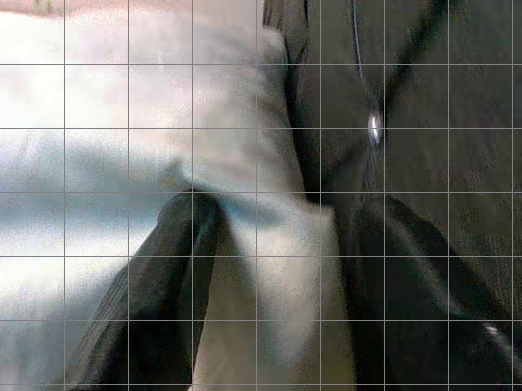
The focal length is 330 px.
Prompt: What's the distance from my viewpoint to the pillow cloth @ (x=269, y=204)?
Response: Depth: 3.7 in.

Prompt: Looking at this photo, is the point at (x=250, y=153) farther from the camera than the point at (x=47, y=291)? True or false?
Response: True.

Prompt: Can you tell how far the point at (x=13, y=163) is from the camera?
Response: Around 3.8 in.

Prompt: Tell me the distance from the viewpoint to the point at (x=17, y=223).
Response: Close to 3.7 in.

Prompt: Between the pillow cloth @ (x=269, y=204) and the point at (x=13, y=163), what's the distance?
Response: Close to 2.9 in.

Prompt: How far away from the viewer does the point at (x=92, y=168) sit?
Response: Close to 3.7 in.

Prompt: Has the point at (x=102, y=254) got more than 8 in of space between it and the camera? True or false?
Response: False.

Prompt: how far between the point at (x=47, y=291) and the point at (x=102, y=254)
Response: I'd say 0.6 in.

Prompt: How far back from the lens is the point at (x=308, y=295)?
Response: 3.5 in.

